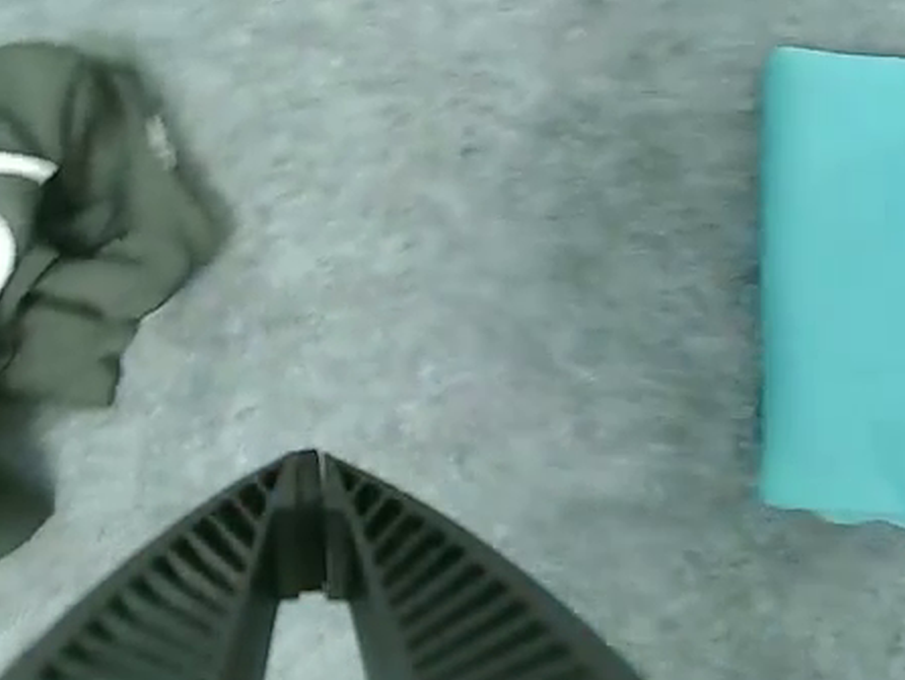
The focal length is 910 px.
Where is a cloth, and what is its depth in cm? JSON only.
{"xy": [895, 159], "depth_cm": 29.3}
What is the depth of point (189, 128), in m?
0.316
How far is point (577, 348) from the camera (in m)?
0.295
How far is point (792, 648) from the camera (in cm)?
27.8
